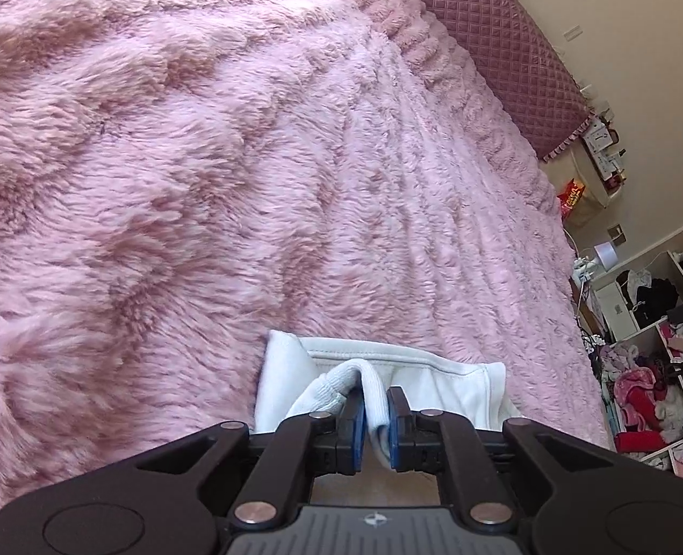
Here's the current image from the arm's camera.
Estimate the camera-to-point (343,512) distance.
6.0 centimeters
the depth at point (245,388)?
15.6 centimeters
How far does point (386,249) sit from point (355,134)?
15.7 centimeters
